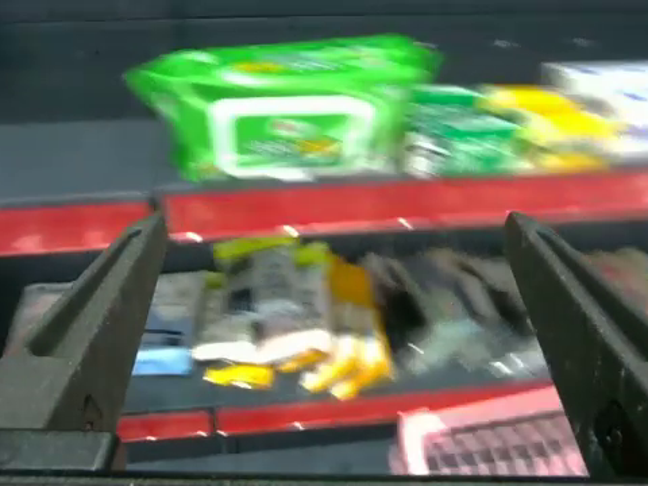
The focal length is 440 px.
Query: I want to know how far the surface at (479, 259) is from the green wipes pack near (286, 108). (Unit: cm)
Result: Estimated: 72.3 cm.
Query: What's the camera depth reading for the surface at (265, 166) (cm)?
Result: The surface at (265, 166) sits about 38.5 cm away.
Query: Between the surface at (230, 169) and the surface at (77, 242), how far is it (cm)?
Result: I get 15.5 cm.
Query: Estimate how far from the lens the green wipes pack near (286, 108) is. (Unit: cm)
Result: It's 34.5 cm away.
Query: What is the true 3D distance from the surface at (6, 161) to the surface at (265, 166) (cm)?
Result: roughly 26.2 cm
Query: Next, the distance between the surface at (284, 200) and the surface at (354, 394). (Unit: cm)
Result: About 48.1 cm apart.
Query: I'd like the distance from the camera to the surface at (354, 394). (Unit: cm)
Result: 77.0 cm, roughly.
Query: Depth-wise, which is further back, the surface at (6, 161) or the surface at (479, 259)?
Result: The more distant is the surface at (479, 259).
